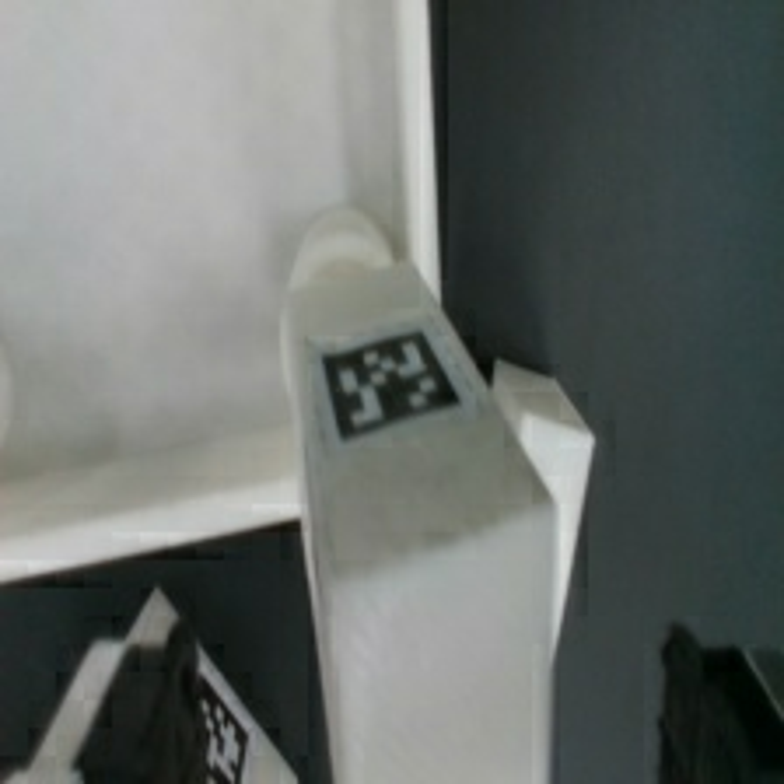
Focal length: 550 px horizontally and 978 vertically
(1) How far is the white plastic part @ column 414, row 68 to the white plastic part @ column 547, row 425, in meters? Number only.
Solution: 0.068
